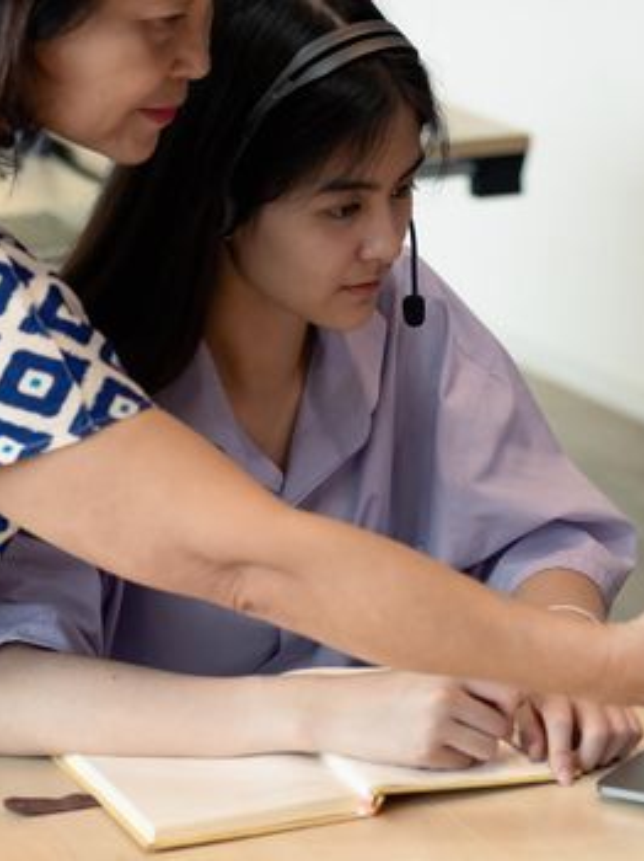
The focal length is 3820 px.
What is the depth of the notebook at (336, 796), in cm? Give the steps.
Opposite edges: (74, 780), (552, 777)
True span ≈ 33.2 cm
Span in pixels = √((552 - 74)² + (780 - 777)²) = 478 px
Distance = focal length × true span / span in pixels = 3820 × 33.2 / 478 = 265.3 cm
